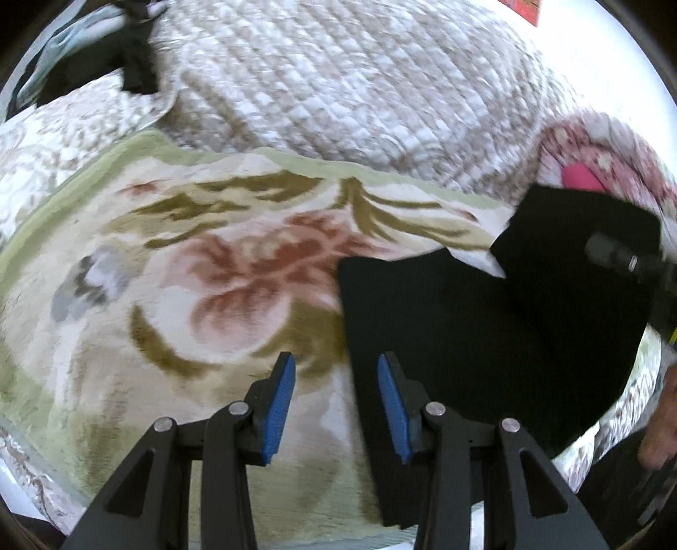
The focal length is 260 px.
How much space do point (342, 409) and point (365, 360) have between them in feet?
0.122

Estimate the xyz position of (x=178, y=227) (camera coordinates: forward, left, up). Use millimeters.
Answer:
(218, 154, 62)

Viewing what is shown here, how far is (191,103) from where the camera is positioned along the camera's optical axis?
323mm

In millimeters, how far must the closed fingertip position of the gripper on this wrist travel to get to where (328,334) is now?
53

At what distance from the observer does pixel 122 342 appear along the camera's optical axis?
5.03 inches

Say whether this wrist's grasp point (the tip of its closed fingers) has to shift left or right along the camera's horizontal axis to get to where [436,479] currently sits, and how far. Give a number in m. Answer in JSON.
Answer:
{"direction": "right", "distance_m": 0.025}

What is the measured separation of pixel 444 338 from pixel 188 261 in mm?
217

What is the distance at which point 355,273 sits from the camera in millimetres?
218

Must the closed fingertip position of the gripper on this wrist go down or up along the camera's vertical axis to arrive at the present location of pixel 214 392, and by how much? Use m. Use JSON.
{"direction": "down", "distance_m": 0.028}

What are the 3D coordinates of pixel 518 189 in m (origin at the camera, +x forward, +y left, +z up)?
(0.507, -0.471, 0.258)

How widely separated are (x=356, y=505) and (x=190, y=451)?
97mm

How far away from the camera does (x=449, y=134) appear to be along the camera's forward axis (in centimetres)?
40.5

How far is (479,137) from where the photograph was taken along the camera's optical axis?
16.38 inches

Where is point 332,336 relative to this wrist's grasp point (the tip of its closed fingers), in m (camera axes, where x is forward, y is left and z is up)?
(0.052, 0.002, 0.002)

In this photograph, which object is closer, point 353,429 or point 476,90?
point 353,429

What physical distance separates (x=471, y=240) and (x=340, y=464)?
1.044 ft

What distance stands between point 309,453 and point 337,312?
0.340 ft

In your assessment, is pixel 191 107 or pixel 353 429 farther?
pixel 191 107

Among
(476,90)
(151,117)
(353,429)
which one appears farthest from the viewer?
(476,90)

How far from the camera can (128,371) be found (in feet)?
0.393

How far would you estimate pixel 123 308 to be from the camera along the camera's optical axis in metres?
0.141

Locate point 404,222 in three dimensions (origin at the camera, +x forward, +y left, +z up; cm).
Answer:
(33.5, -9.4, 9.2)

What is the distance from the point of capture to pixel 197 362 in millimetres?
151

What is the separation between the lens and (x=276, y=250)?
246mm

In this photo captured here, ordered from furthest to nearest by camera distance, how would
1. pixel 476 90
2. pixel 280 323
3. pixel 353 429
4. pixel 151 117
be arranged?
pixel 476 90
pixel 151 117
pixel 280 323
pixel 353 429

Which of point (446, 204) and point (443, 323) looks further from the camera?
point (446, 204)

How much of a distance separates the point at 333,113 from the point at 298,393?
448 mm
